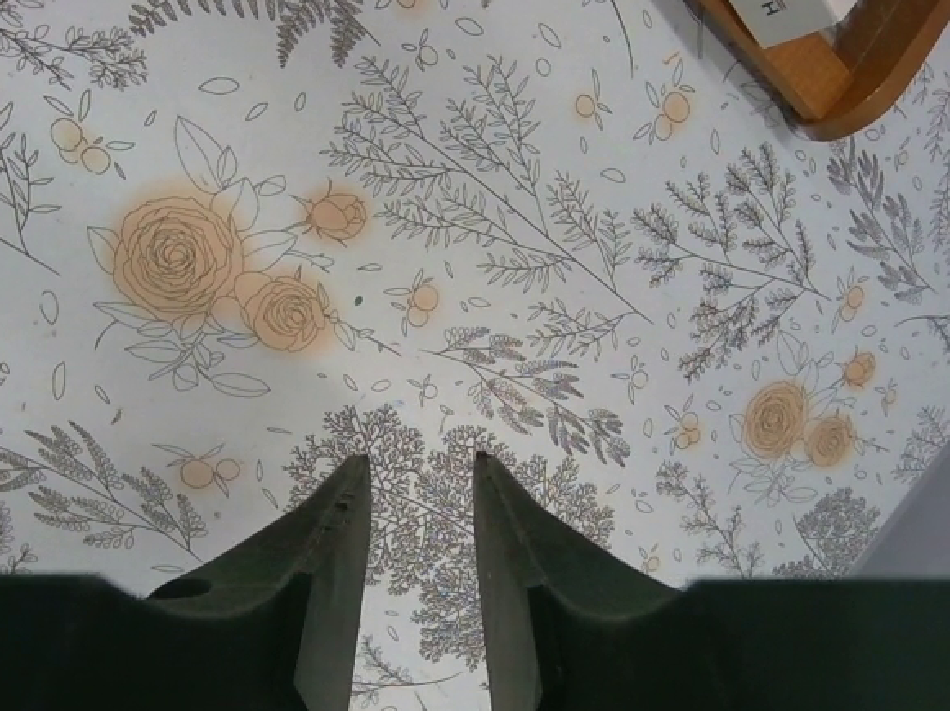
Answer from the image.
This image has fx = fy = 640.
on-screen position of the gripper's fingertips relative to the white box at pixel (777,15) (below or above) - Below.
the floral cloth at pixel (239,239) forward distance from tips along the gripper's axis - 9.9 cm.
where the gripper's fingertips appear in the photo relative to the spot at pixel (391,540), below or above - Above.
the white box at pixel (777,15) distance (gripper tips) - 20.0 cm.
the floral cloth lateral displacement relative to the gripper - 6.4 cm left.
